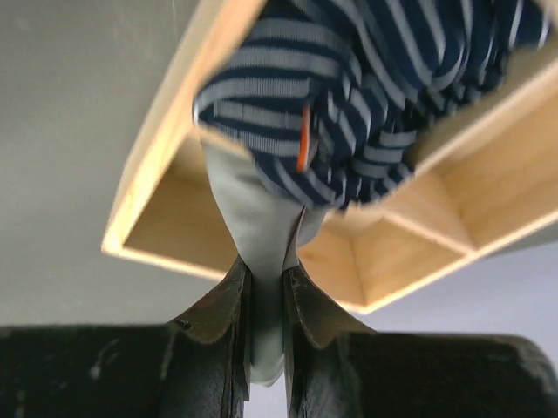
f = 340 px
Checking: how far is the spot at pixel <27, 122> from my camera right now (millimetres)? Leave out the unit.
153
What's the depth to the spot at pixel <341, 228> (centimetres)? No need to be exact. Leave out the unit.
23
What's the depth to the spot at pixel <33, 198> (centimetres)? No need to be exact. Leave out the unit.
19
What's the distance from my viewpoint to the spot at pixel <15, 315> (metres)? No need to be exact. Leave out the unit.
0.32
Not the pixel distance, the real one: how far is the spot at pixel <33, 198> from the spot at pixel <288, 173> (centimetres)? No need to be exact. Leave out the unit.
17
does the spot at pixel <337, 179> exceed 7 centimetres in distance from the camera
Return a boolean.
true
